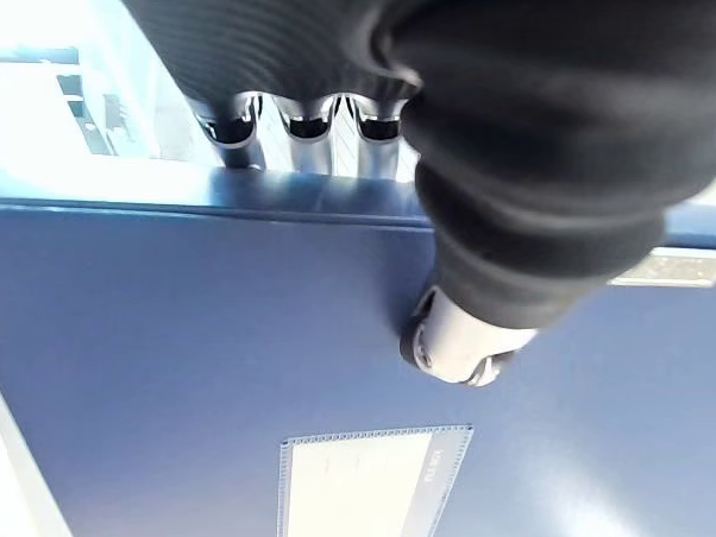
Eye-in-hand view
Question: I'd like to know the distance between the surface at (236, 403) and the surface at (651, 499).
Answer: Approx. 22.0cm.

Question: What depth does the camera see the surface at (651, 499) at?
Answer: Approx. 18.7cm.

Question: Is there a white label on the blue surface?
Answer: Yes, there is a white label on the blue surface.

Question: Camera distance of the blue cover at (206, 340)?
Answer: Approx. 12.2cm.

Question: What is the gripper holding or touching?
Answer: The gripper's metal-jointed fingers seem to be around the edge of a flat blue object, though firm contact isn't clear.

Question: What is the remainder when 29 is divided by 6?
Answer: The remainder is 5, because 6 times 4 is 24 and 29 minus 24 is 5.

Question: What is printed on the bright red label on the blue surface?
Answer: The label is white, not red.

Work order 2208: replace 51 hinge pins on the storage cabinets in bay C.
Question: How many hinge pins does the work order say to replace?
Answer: 51 hinge pins

